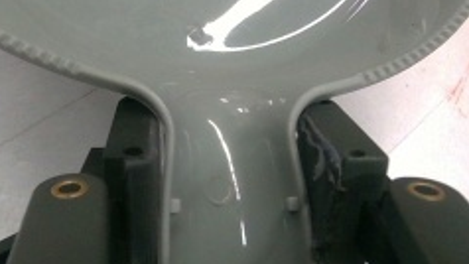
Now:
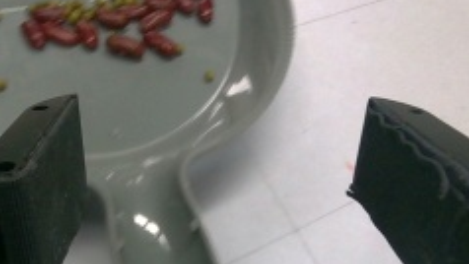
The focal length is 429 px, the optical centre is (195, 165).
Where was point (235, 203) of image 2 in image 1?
hidden
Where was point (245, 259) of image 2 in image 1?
out of view
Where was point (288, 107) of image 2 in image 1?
hidden
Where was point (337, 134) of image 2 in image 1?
hidden
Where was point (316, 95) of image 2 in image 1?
hidden
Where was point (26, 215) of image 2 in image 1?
on the gripper
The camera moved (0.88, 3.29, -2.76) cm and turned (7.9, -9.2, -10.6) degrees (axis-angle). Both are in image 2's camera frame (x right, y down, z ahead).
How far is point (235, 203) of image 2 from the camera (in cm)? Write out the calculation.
Match in image 1: hidden, so can't triangulate
Estimated depth ≈ 16.9 cm
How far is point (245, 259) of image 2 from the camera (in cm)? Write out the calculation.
Match in image 1: out of view, so can't triangulate
Estimated depth ≈ 15.9 cm
